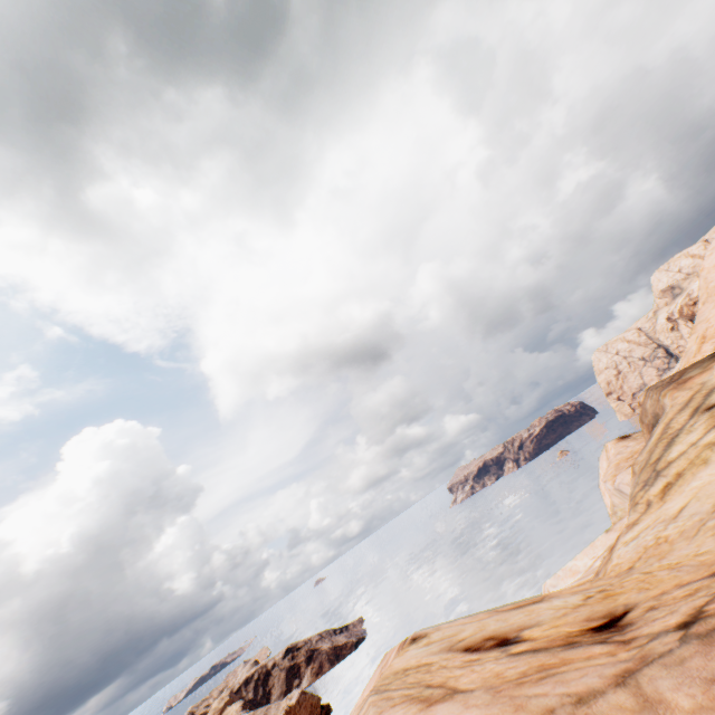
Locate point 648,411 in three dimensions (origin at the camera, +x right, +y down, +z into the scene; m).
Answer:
(12.28, 2.29, 15.09)

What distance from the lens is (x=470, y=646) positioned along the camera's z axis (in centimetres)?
561

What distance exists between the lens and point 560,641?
464 centimetres

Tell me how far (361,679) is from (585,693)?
313 ft

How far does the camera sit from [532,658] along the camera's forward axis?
14.3 feet

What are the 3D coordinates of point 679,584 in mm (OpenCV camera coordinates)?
(4385, 3093, 4863)

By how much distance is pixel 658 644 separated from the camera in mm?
3586

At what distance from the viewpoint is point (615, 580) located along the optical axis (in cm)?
688

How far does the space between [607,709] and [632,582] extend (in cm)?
412

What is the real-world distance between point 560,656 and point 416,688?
180cm

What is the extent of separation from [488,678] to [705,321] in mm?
24710

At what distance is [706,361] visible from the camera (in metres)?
13.6

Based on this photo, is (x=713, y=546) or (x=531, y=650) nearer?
(x=531, y=650)

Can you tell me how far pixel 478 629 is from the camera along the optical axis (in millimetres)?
6449

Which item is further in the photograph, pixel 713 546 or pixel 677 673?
pixel 713 546

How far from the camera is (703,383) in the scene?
40.4 feet

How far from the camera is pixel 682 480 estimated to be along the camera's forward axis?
31.2 feet

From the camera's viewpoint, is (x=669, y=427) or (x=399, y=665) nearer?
(x=399, y=665)

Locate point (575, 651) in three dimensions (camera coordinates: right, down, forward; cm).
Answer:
(255, 344, 417)

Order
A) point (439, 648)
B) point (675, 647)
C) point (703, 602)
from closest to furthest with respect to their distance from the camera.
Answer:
point (675, 647)
point (703, 602)
point (439, 648)

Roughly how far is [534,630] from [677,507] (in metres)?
5.75

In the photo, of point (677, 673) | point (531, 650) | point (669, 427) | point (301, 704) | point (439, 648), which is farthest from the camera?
point (301, 704)

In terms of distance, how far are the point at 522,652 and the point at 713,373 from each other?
1266cm
